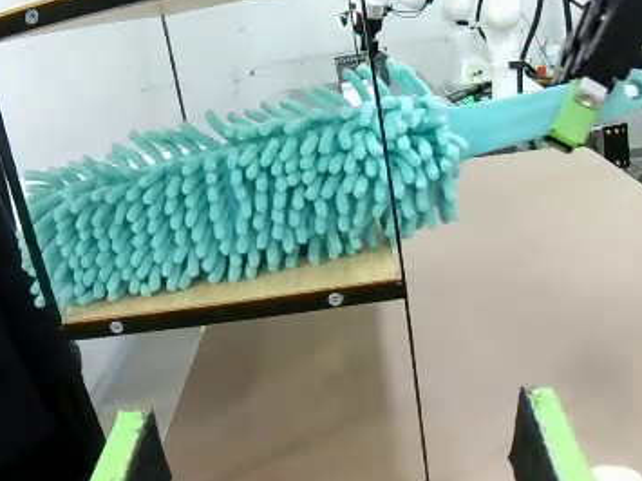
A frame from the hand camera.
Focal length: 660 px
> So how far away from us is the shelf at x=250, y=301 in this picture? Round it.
35 centimeters
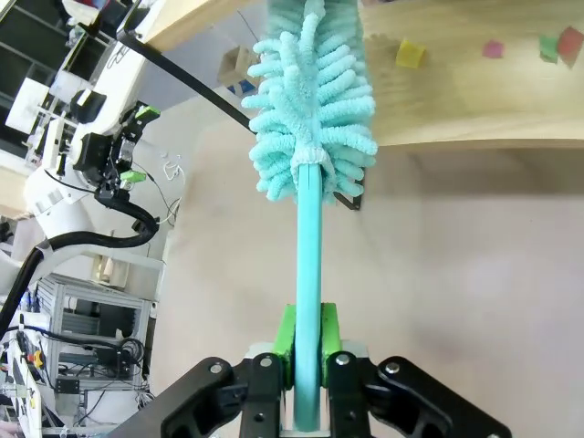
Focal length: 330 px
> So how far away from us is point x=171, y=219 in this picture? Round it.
204 centimeters
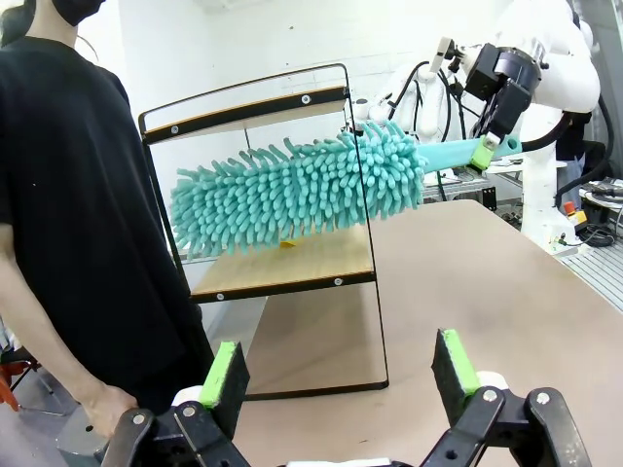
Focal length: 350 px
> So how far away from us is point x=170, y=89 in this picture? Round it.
216 centimeters
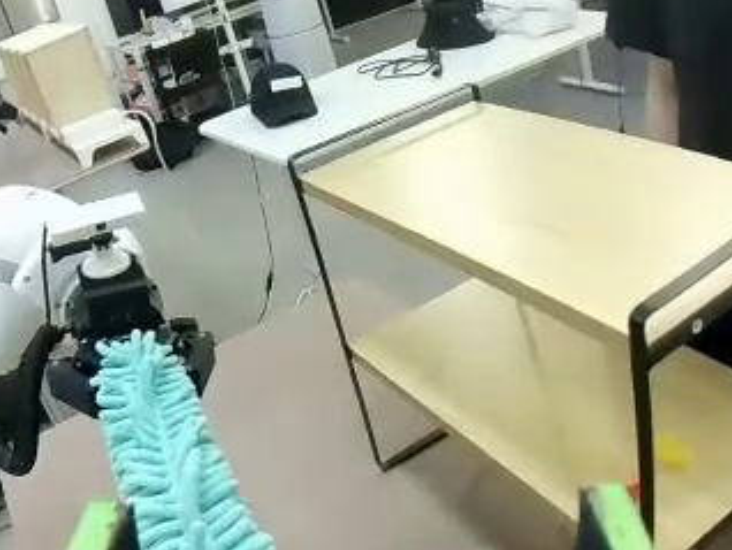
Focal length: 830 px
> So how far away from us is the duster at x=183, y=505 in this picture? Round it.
42 centimeters
